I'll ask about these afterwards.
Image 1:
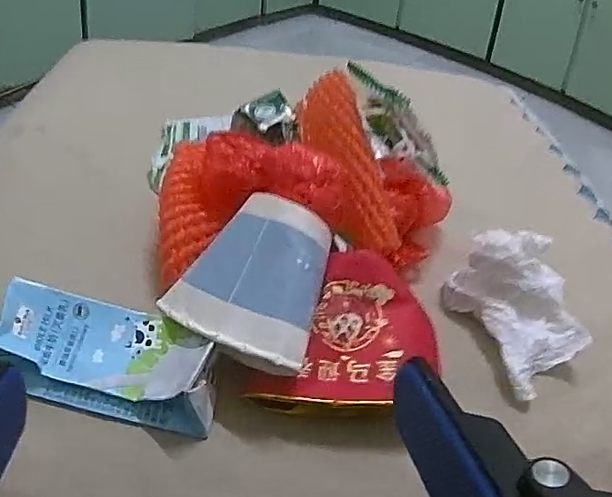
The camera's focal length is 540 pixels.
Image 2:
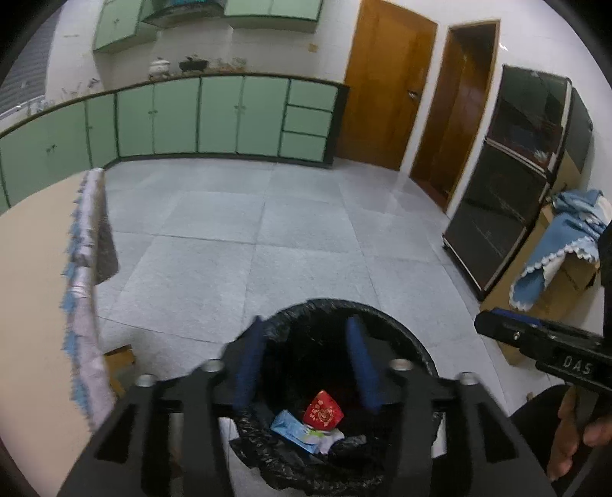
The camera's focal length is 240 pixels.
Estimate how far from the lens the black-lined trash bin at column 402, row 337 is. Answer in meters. 0.396 m
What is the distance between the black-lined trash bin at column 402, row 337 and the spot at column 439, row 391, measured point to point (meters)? 0.369 m
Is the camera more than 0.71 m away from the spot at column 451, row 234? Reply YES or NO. YES
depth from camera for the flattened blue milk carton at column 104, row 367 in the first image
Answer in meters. 0.244 m
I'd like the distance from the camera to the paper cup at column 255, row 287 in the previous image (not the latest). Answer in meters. 0.247 m
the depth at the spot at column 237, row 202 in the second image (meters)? 1.255 m
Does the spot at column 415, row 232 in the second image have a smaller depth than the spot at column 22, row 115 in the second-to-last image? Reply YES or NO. NO
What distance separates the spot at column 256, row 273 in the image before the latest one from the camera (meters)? 0.249 m
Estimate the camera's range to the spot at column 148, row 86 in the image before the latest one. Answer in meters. 0.520 m
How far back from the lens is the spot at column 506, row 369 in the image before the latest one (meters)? 0.304 m
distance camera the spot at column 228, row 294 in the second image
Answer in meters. 0.776 m
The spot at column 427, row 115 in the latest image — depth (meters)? 1.871 m
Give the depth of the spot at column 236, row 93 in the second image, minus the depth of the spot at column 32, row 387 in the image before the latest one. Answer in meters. 1.205 m
